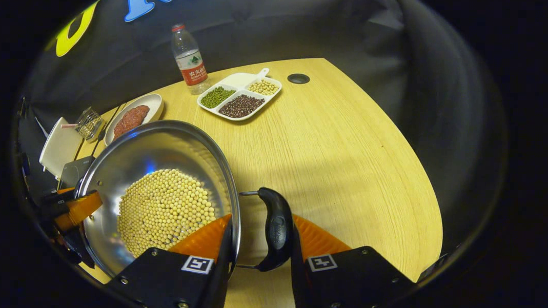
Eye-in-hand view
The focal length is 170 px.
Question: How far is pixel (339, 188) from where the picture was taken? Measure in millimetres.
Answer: ~198 millimetres.

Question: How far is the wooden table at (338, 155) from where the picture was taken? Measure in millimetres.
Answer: ~228 millimetres.

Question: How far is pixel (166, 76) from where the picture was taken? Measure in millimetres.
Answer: ~404 millimetres.

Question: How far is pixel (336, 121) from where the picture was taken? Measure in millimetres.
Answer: ~268 millimetres.

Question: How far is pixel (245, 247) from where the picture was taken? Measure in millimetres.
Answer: ~162 millimetres.

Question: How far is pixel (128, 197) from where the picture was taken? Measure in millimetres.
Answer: ~178 millimetres.

